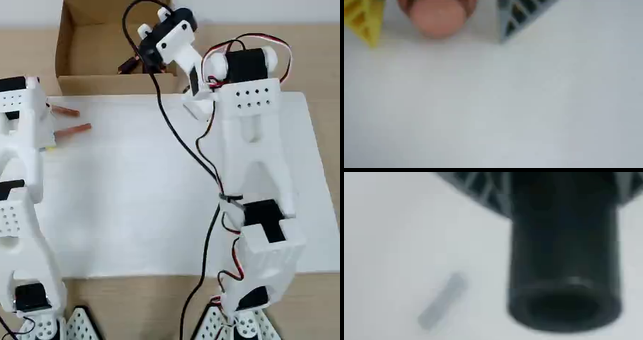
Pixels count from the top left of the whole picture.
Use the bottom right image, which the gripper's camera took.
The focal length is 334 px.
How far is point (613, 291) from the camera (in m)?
0.09
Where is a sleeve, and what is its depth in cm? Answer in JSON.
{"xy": [562, 249], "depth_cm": 8.8}
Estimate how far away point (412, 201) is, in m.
0.25
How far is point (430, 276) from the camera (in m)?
0.25
